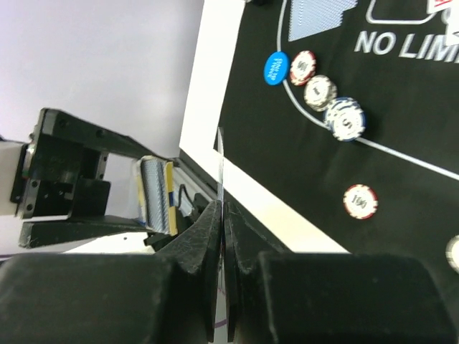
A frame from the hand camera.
required jaw opening for the white chip at pixel column 359, row 200 ... 0.039m
the white chip at pixel column 359, row 200 range from camera ... 0.326m
line length the red-edged chip at pixel column 302, row 67 to the white chip at pixel column 359, row 200 ... 0.193m
the red-edged chip at pixel column 302, row 67 observed depth ... 0.387m
